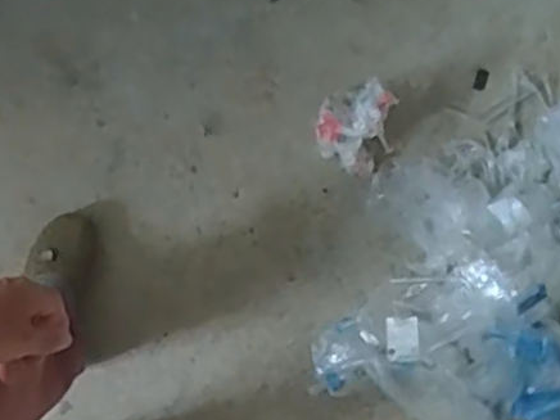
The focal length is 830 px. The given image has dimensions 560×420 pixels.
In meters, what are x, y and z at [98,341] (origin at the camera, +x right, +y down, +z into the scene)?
(-0.259, 0.187, 1.205)

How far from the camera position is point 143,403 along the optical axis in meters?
1.200

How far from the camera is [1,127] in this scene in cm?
131.8

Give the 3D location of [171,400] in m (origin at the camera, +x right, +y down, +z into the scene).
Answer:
(-0.155, 0.272, 1.200)

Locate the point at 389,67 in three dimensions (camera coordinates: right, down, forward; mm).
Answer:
(176, -229, 1317)

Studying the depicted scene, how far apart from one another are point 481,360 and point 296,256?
316 millimetres

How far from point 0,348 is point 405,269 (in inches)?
30.06

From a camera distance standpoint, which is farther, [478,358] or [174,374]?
[174,374]

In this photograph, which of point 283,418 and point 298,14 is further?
point 298,14

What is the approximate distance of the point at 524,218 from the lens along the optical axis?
3.769 feet

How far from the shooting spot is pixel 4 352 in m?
0.544

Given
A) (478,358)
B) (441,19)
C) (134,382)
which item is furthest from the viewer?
(441,19)

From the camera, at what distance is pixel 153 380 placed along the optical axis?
120.4cm

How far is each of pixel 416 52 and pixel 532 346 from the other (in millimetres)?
533

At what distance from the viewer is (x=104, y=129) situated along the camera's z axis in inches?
50.14

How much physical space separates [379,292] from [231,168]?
0.295 m

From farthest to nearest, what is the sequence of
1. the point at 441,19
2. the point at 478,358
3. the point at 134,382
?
the point at 441,19 > the point at 134,382 > the point at 478,358

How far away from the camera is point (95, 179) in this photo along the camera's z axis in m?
1.253

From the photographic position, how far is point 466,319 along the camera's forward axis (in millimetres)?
1059

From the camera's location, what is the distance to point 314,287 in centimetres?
122.4

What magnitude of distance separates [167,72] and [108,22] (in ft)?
0.540

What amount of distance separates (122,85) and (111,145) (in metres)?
0.139
